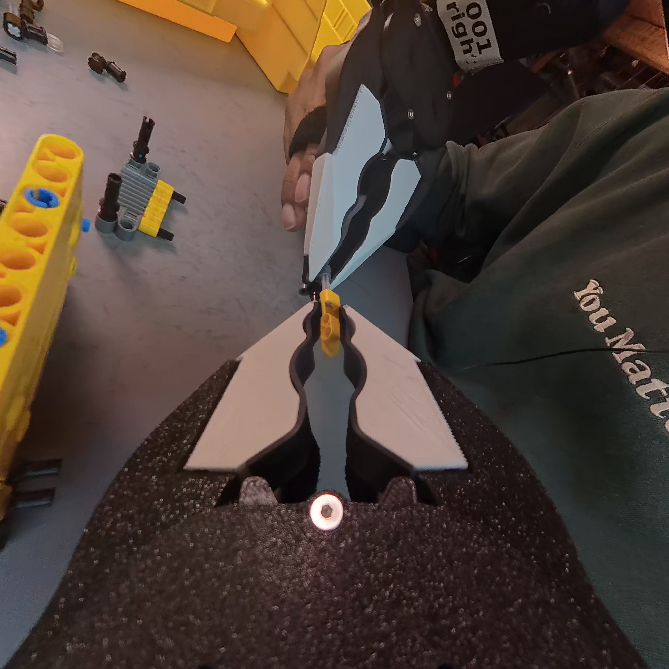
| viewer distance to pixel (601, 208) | 224 mm. |
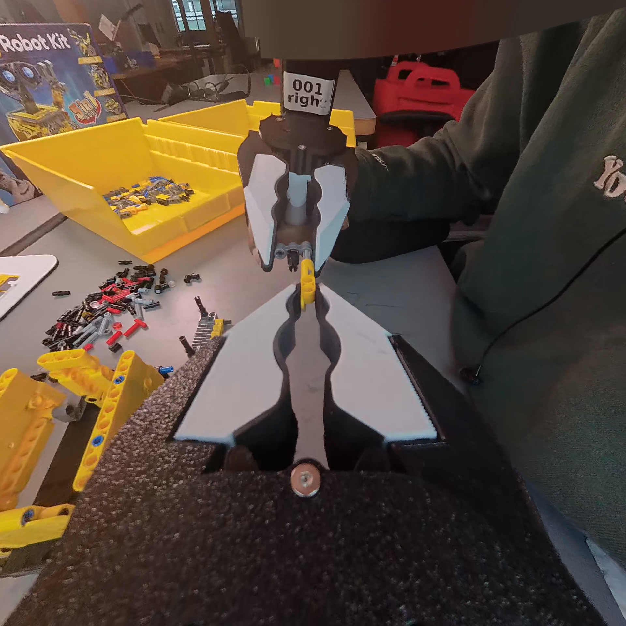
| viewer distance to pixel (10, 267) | 336 mm. |
